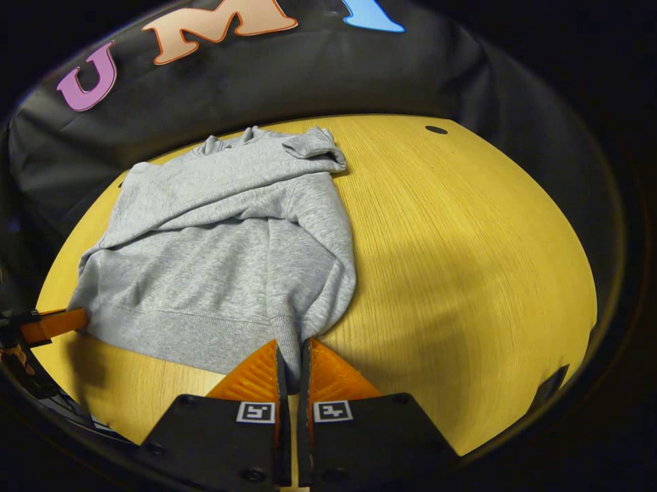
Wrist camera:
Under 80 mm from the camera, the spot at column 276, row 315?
No
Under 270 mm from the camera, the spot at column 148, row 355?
Yes
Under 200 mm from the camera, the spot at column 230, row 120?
No
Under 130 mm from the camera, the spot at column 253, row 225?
No
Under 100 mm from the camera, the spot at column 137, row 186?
No
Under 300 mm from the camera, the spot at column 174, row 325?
Yes
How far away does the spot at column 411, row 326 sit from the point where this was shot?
144 mm
